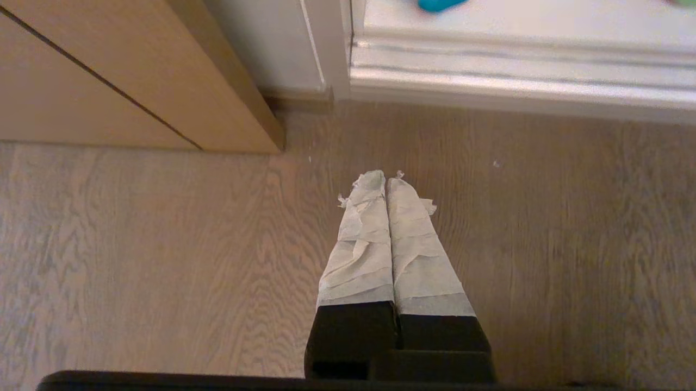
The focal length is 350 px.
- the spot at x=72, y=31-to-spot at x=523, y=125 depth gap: 34.3 cm
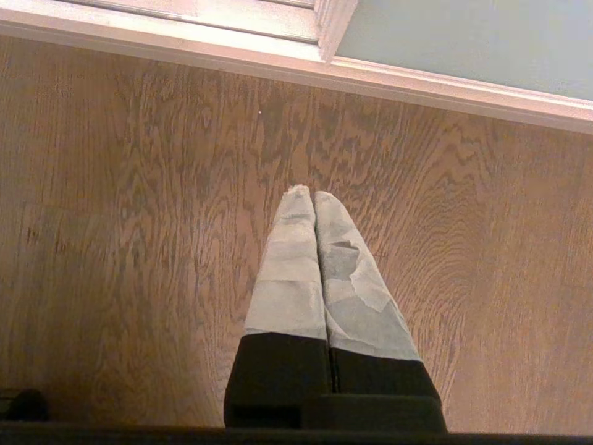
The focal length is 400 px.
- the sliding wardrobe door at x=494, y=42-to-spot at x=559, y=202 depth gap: 21.1 cm
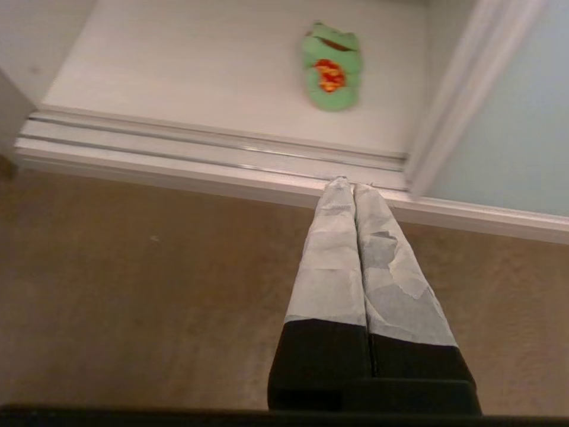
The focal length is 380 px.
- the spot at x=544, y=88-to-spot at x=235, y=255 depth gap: 31.8 cm
